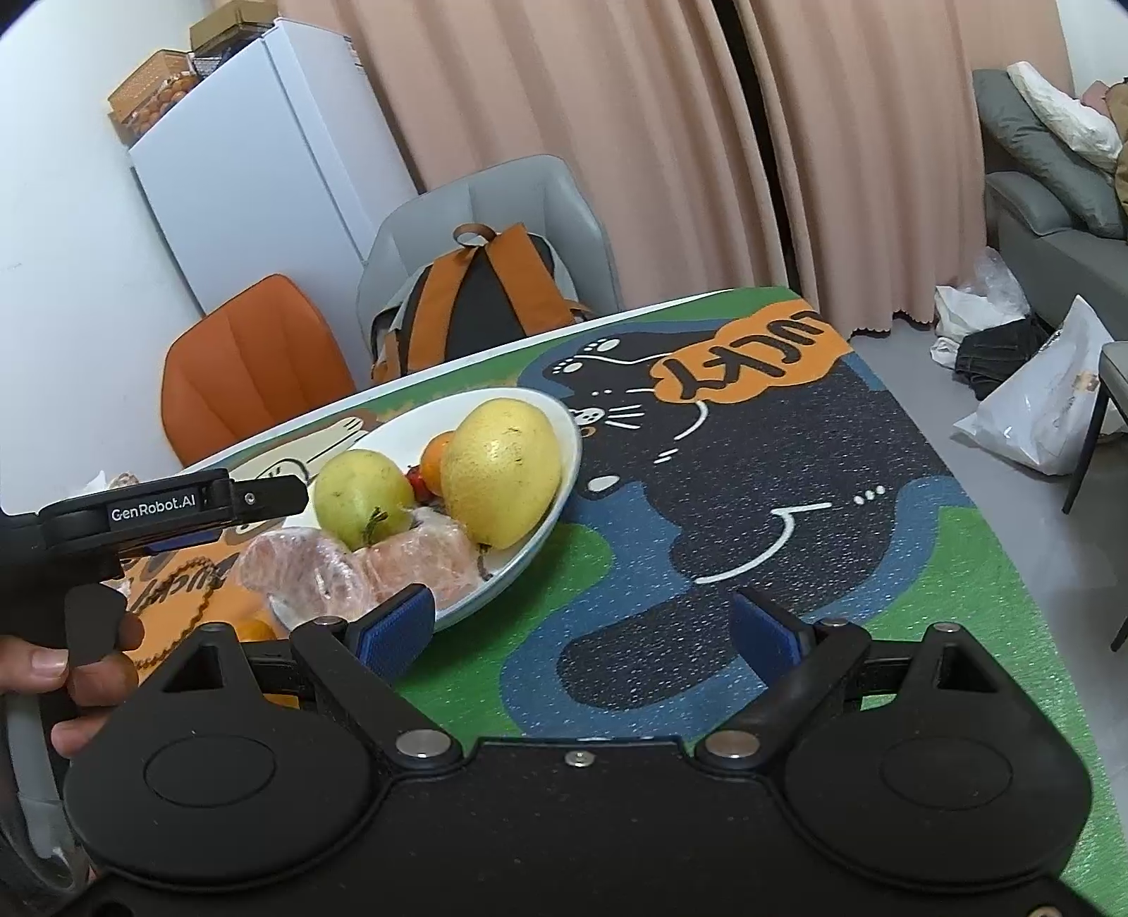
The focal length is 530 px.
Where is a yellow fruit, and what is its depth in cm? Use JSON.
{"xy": [503, 453], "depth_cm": 25.1}
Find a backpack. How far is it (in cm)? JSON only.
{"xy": [479, 298], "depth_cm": 73.9}
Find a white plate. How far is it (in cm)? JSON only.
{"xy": [405, 434], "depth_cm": 36.1}
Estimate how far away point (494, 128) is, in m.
1.246
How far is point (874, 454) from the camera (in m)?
0.248
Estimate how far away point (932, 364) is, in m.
1.369
